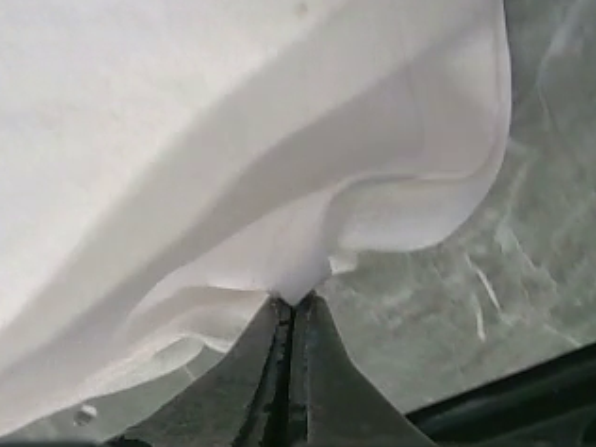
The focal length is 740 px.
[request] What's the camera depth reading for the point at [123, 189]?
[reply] Approx. 0.193m
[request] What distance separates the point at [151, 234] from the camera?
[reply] Approx. 0.204m
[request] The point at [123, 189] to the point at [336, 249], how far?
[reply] Approx. 0.058m
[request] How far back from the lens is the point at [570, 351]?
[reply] Approx. 0.241m
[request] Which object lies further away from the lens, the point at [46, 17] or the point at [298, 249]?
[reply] The point at [298, 249]
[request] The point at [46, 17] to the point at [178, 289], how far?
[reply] Approx. 0.088m
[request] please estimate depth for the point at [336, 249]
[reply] Approx. 0.201m
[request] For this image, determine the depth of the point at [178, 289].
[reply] Approx. 0.217m
